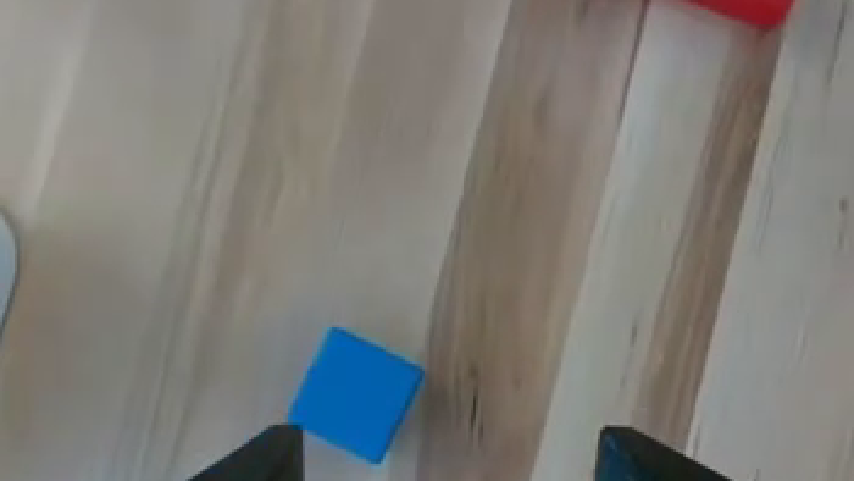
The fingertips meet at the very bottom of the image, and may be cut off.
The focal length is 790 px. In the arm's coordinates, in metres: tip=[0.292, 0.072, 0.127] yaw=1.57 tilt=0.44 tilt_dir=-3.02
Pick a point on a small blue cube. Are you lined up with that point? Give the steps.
Small blue cube: at (362, 382)
Where the gripper would land: (450, 430)
Offset right in the image ≈ -0.025 m
Offset up in the image ≈ 0.014 m
Image right, in the arm's axes = (cos(yaw), sin(yaw)) = (cos(1.57), sin(1.57)) = (0.001, 1.000)
Image up, in the arm's axes = (-sin(yaw), cos(yaw)) = (-1.000, 0.001)
Move = offset right · image right + offset up · image up = -0.025 · (0.001, 1.000) + 0.014 · (-1.000, 0.001) = (-0.014, -0.025) m
Goal = tip + move = (0.292, 0.072) + (-0.014, -0.025) = (0.278, 0.047) m
Distance to move = √((-0.014)² + (-0.025)²) = 0.029 m
Lined up (within 0.02 m)? 0.029 ≥ 0.02, so no
